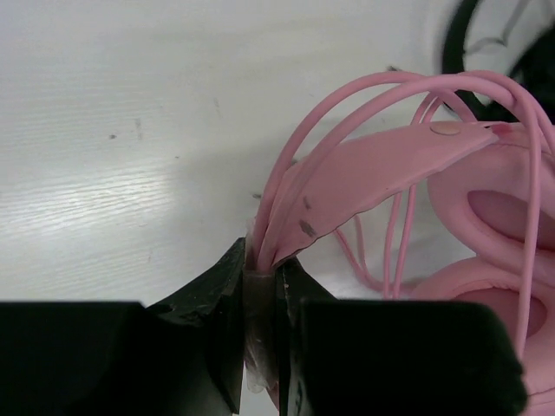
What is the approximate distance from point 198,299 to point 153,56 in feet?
0.789

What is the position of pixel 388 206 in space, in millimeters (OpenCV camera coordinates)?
(105, -4, 325)

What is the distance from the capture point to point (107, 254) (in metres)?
0.265

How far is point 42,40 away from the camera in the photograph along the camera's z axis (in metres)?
0.243

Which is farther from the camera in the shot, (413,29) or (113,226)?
(413,29)

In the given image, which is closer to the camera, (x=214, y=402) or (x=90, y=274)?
(x=214, y=402)

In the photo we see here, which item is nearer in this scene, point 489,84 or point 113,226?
point 489,84

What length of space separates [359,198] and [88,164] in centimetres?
22.2

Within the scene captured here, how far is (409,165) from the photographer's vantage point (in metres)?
0.123

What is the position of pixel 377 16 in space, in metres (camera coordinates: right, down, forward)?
(0.091, -0.177, 0.308)

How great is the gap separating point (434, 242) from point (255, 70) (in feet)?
0.778

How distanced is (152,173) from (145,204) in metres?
0.025

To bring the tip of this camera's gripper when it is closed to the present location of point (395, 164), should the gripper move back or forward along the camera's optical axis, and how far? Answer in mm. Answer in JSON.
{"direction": "back", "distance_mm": 26}

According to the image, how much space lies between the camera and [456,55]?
0.298m

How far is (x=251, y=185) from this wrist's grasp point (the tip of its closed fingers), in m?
0.146

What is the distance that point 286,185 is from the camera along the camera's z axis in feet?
0.421

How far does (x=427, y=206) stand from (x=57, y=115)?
0.328 meters

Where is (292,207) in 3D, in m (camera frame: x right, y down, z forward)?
(0.005, -0.001, 0.122)

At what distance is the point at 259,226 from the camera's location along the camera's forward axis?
12.7 centimetres

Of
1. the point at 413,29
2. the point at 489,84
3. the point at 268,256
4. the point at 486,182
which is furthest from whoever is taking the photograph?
the point at 413,29

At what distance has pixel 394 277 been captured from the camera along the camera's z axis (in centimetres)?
32.9

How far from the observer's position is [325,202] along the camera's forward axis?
120mm

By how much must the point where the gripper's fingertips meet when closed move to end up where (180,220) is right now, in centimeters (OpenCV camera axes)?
(-7.3, -0.9, 12.8)

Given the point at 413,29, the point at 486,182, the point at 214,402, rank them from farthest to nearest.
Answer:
the point at 413,29 > the point at 486,182 > the point at 214,402

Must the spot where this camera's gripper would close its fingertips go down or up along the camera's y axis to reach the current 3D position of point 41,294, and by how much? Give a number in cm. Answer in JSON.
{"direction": "down", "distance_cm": 4.6}

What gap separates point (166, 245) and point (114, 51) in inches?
6.06

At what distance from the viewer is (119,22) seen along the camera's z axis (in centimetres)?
25.5
